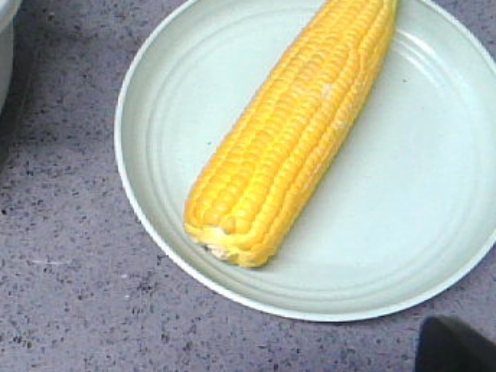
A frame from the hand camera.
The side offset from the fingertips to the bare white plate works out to 10cm to the right.
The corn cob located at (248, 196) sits 19cm from the gripper's fingertips.
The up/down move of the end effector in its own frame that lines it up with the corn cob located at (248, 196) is 4cm down.
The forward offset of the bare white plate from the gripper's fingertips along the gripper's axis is 22cm.
